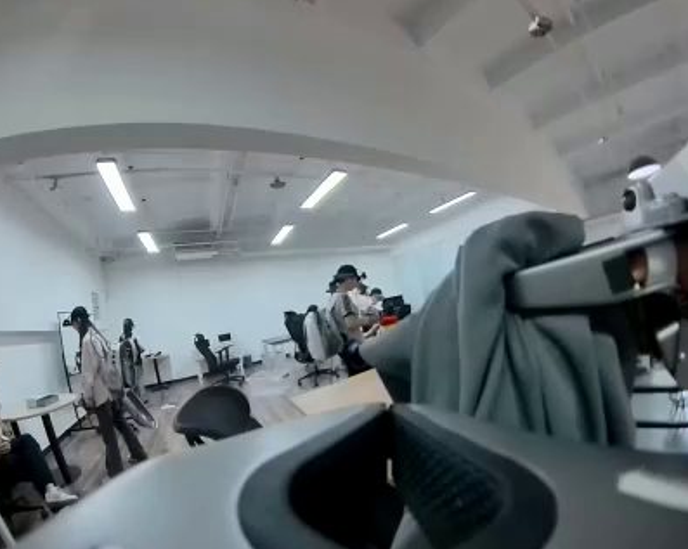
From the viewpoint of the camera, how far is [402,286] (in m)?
6.701

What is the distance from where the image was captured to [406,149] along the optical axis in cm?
193.5

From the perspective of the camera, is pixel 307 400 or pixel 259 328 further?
pixel 259 328

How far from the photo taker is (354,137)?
5.547 feet

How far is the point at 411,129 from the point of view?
6.581ft

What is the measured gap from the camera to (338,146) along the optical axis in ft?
5.515

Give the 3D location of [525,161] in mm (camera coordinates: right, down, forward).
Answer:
(2816, -1817, 3333)

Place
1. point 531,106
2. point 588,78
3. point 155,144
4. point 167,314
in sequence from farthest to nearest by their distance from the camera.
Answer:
point 167,314
point 531,106
point 588,78
point 155,144

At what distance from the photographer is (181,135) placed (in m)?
1.250

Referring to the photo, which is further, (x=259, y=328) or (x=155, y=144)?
(x=259, y=328)

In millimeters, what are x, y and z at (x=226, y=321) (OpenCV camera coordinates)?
(-2925, 1143, 6293)

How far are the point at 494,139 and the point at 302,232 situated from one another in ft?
16.658

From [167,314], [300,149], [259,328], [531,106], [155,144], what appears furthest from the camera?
[259,328]

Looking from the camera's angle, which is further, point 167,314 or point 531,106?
point 167,314

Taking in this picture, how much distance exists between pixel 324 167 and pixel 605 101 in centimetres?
550.5

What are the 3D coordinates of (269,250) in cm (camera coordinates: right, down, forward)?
(-198.2, -63.8, 692.4)

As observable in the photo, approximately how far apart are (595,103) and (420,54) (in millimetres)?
3767

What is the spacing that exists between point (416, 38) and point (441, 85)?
612mm

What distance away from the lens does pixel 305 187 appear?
5336 millimetres

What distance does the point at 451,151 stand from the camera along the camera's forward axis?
89.07 inches

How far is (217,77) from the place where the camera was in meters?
1.263

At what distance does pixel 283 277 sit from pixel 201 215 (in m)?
2.523

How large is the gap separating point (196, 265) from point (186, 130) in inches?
220.18
